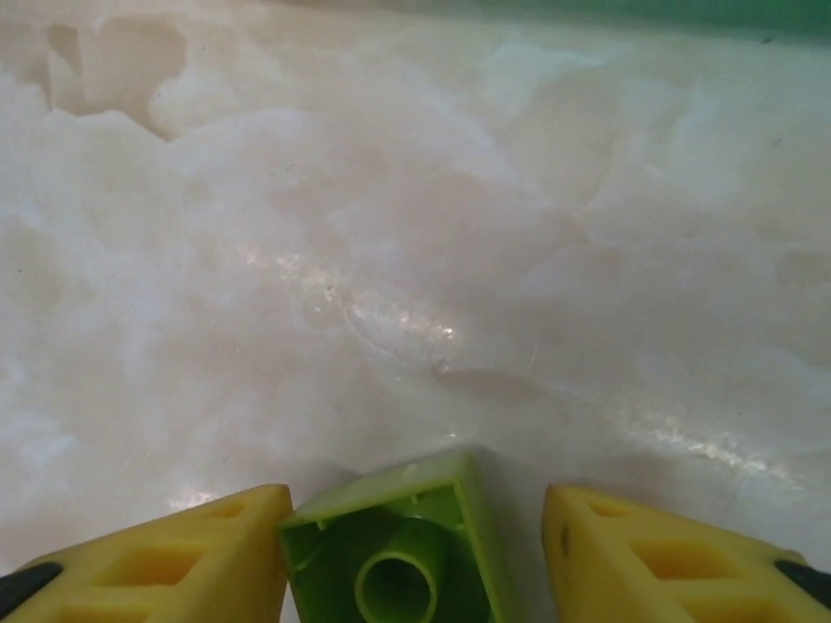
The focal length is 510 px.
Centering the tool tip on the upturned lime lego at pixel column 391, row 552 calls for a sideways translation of 4 millimeters to the left.
